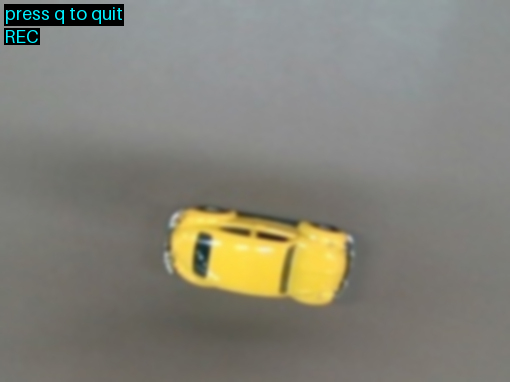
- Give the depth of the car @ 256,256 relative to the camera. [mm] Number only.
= 369
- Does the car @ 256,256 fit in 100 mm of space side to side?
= yep
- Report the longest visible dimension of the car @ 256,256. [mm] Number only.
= 109
